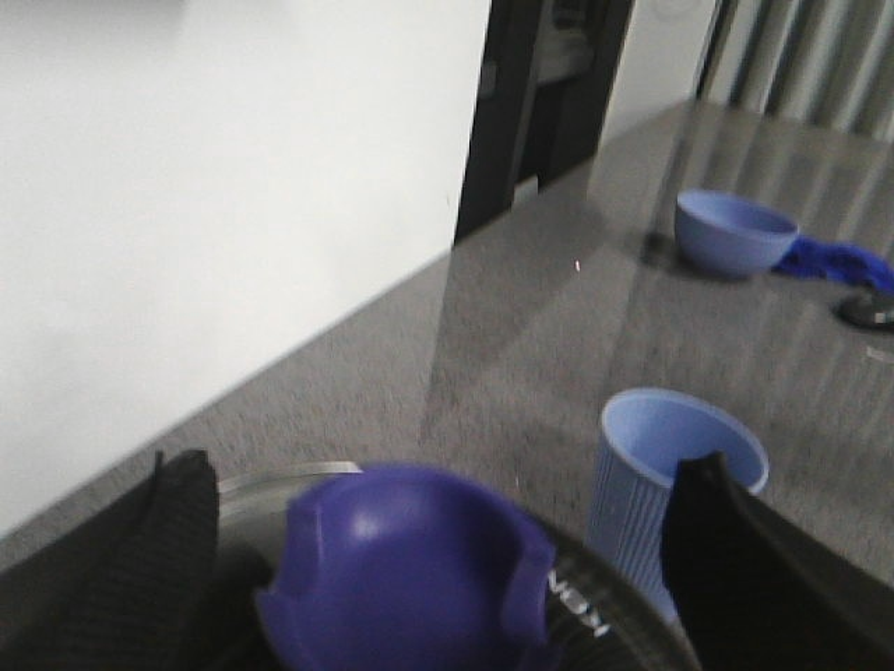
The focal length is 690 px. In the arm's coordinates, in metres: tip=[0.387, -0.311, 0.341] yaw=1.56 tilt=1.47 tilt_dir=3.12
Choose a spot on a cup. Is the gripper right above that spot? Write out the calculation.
Cup: at (650, 427)
Where the gripper would land: (414, 665)
Error right in the picture ≈ 0.136 m
Error up in the picture ≈ 0.226 m
Picture right, in the arm's axes = (cos(yaw), sin(yaw)) = (cos(1.56), sin(1.56)) = (0.011, 1.000)
Picture up, in the arm's axes = (-sin(yaw), cos(yaw)) = (-1.000, 0.011)
Move = error right × picture right + error up × picture up = 0.136 × (0.011, 1.000) + 0.226 × (-1.000, 0.011) = (-0.225, 0.138) m
Goal = tip + move = (0.387, -0.311) + (-0.225, 0.138) = (0.162, -0.173) m
Length of the move = √((-0.225)² + 0.138²) = 0.264 m
Lined up (within 0.02 m)? 0.264 ≥ 0.02, so no
